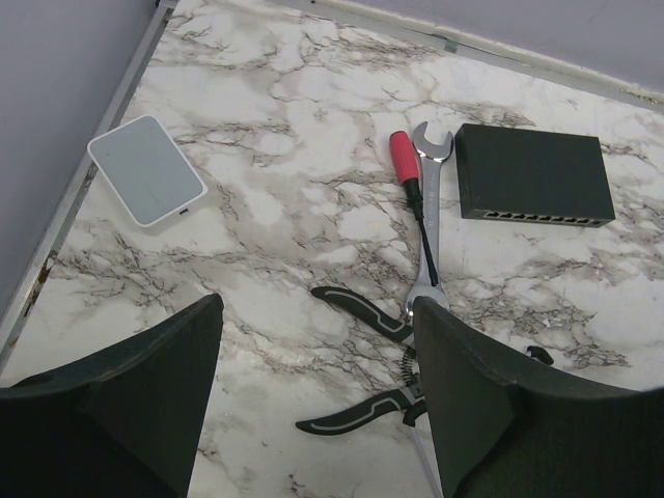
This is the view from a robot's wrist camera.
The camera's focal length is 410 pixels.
Judging by the photo, is the black box @ x=520, y=175 more to the left or more to the right than the red-handled screwdriver @ x=405, y=158?
(A) left (B) right

B

Horizontally in the frame, is the wrench @ x=432, y=155 to the right or left of the hand?
(A) left (B) right

B

